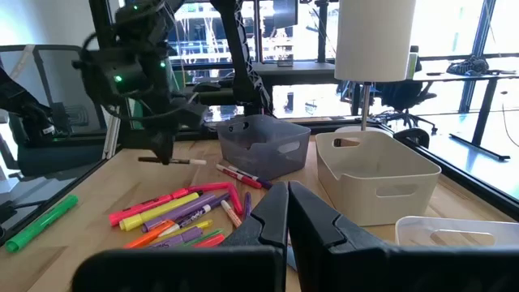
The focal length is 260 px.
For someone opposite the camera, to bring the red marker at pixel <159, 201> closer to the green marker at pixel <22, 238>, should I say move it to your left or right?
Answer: Right
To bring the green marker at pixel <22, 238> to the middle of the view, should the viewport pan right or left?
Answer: Left
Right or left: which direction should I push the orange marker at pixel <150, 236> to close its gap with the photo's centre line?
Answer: Right
